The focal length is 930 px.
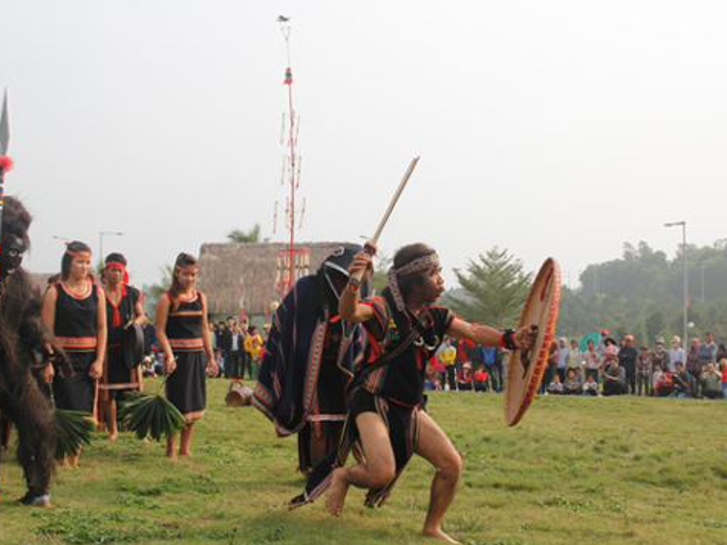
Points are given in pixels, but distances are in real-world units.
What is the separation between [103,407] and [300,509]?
17.3 ft

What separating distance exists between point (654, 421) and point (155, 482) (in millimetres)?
9719

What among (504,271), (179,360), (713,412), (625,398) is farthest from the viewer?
(504,271)

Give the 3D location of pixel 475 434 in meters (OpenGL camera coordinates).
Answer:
(1.47, -2.13, -12.35)

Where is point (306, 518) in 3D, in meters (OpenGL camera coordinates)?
(-0.40, -1.76, -6.66)

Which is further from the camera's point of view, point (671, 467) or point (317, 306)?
point (671, 467)

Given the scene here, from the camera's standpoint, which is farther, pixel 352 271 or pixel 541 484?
pixel 541 484

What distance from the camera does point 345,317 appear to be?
6.07 meters

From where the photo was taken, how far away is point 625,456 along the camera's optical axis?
10741 mm

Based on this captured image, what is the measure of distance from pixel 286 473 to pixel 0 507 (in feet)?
10.1

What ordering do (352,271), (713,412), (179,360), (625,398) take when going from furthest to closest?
1. (625,398)
2. (713,412)
3. (179,360)
4. (352,271)

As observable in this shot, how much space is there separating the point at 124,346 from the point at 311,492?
4.84 m

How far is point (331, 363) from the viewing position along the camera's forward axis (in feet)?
26.0

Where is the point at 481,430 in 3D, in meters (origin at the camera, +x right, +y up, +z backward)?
(1.61, -2.16, -12.77)

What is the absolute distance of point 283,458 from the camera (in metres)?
10.3

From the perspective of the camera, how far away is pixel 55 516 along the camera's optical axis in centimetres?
654

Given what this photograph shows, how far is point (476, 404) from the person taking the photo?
18084 millimetres

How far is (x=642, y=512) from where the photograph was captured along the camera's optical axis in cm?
802

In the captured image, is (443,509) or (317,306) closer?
(443,509)

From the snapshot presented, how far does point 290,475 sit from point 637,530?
11.3 feet

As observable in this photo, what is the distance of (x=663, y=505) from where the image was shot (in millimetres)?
8484

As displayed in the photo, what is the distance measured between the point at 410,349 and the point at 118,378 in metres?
5.65

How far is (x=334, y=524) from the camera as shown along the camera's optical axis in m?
6.50
